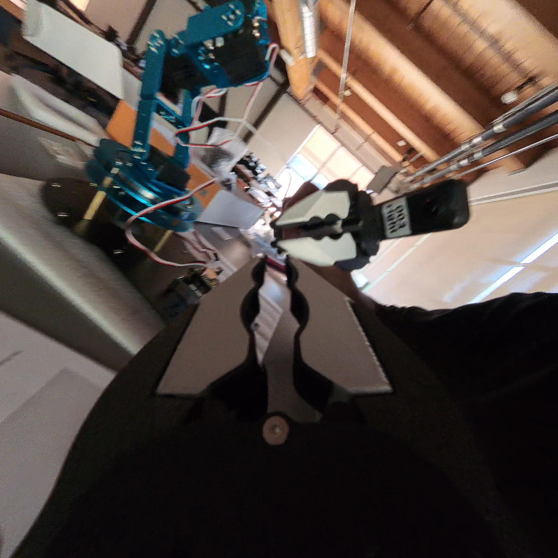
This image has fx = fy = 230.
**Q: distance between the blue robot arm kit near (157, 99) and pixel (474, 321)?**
48.5cm

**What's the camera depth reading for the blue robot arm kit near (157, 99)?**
24.0cm

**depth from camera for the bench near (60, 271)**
18.8cm

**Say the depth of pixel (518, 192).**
280.9cm

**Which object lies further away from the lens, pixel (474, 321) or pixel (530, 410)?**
pixel (474, 321)

